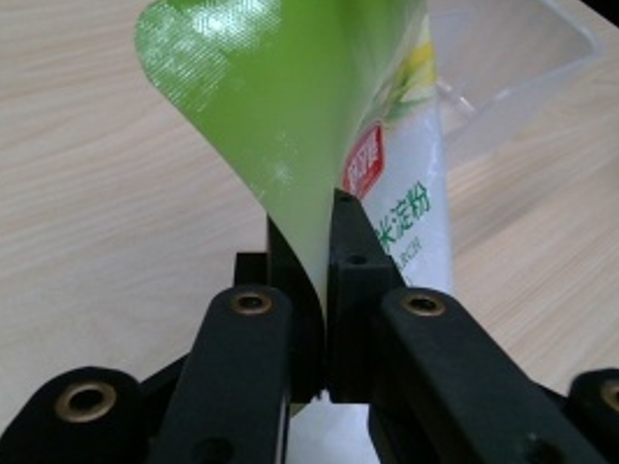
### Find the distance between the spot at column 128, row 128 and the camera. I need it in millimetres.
Its depth is about 289 millimetres.

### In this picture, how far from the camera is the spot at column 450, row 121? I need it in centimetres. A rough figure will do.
Roughly 38 centimetres.

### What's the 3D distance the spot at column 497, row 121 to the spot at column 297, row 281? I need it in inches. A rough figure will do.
About 10 inches.

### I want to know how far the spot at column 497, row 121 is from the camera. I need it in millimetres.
The spot at column 497, row 121 sits about 309 millimetres away.

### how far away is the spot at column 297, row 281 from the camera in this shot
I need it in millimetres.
It's 90 millimetres away.

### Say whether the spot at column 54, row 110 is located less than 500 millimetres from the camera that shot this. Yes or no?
yes

